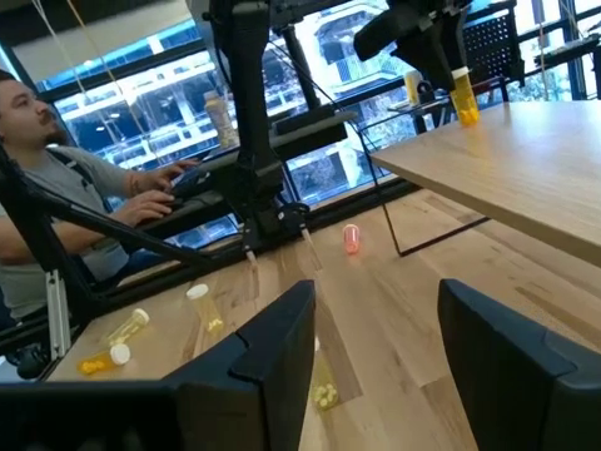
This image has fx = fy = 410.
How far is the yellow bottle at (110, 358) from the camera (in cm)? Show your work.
Physical size ≈ 7.0 cm
Edges: (81, 372), (129, 350)
Size in pixels = √((129 − 81)² + (372 − 350)²) = 53 px
Distance = focal length × physical size ÷ size in pixels = 410 × 7.0 ÷ 53 = 54.2 cm
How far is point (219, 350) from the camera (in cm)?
6.8
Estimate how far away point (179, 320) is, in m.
0.606
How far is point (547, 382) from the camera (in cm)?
6.0
